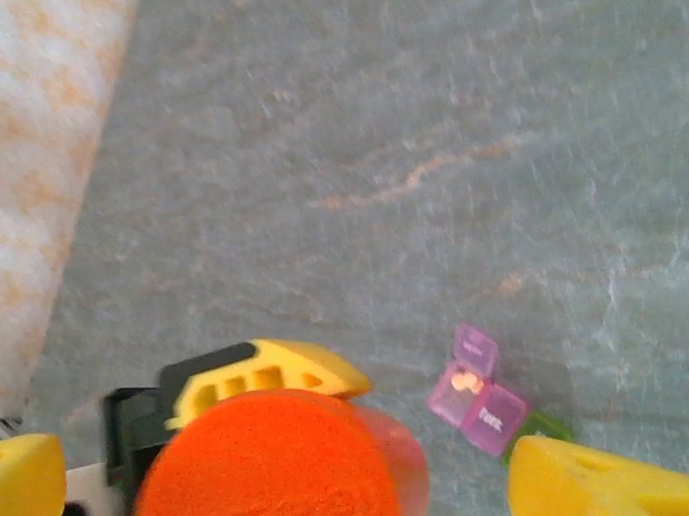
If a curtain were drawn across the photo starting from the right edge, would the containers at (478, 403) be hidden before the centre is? yes
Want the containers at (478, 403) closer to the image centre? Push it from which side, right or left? right
